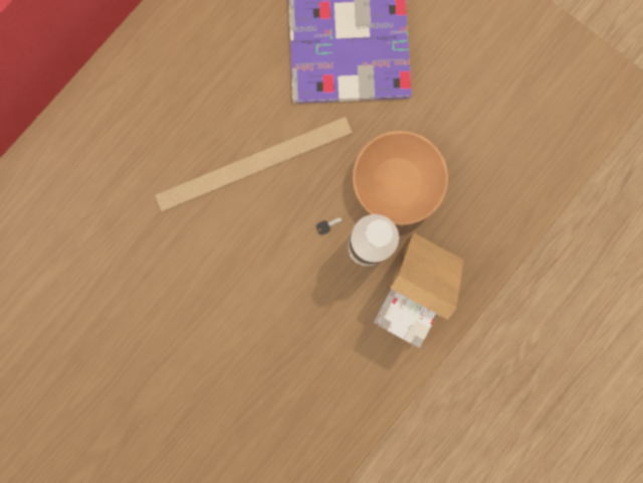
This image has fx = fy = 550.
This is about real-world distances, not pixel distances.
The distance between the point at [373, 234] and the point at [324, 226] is 17 centimetres.
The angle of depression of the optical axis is 85 deg.
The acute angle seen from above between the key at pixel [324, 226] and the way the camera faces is 68 deg.
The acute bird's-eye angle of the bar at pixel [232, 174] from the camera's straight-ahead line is 70 deg.
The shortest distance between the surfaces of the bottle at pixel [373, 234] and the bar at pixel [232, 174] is 13 centimetres.
